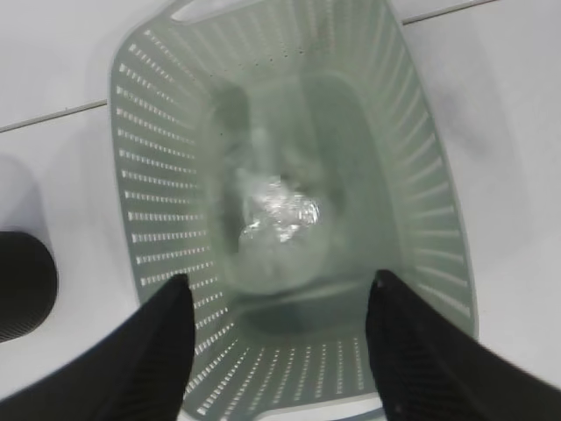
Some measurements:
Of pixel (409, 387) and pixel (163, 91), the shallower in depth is pixel (409, 387).
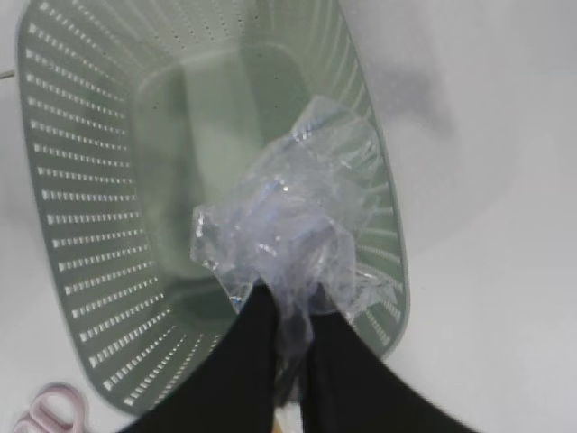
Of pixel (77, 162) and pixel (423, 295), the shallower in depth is pixel (77, 162).
